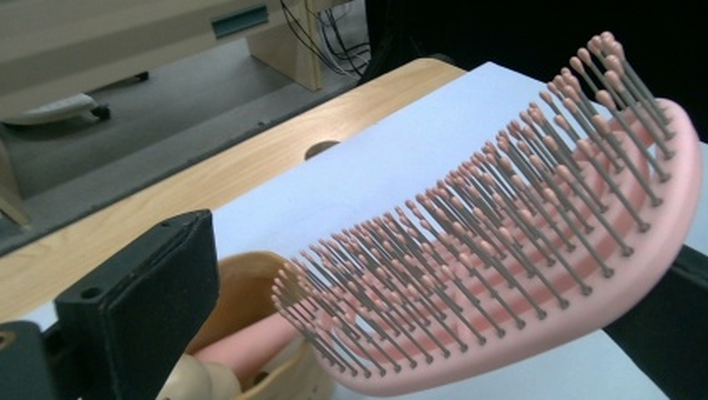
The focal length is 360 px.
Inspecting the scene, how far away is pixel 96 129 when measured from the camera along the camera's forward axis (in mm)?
1501

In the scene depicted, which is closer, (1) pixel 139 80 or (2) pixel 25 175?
(2) pixel 25 175

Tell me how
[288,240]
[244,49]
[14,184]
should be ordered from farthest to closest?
[244,49]
[14,184]
[288,240]

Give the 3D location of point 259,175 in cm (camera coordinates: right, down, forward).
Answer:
(-9.4, -2.4, 36.0)

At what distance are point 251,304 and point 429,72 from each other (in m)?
0.412

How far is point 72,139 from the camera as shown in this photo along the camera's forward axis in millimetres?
1460

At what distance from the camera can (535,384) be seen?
199mm

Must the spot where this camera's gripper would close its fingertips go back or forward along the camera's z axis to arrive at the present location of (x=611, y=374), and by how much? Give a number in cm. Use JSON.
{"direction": "forward", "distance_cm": 8.7}

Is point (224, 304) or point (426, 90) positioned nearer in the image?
point (224, 304)

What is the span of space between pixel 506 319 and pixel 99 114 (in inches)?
73.82

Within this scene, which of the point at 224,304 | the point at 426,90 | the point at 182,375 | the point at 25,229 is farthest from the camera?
the point at 25,229

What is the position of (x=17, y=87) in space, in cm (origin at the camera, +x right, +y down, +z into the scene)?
(-91.3, -30.6, 97.6)

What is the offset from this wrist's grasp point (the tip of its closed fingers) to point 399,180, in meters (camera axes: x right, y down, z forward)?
(0.030, -0.024, 0.205)

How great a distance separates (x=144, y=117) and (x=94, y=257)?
1.481 m

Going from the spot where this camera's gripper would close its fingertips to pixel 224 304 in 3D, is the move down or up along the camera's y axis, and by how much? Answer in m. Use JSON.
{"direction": "down", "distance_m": 0.045}

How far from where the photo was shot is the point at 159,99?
1649mm

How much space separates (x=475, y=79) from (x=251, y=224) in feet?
1.033

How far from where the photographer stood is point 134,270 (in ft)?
0.205

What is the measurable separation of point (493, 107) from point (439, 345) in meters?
0.352

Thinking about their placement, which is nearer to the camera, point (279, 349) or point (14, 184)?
point (279, 349)

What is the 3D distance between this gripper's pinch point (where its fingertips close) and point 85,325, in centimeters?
7.8

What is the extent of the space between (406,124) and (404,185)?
92 millimetres

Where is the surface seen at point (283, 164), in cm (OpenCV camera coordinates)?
(-7.3, -3.7, 37.2)

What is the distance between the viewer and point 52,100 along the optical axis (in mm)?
1041

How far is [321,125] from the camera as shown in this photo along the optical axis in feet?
1.367

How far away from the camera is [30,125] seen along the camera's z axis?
5.050 feet

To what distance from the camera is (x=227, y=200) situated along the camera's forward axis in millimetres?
334
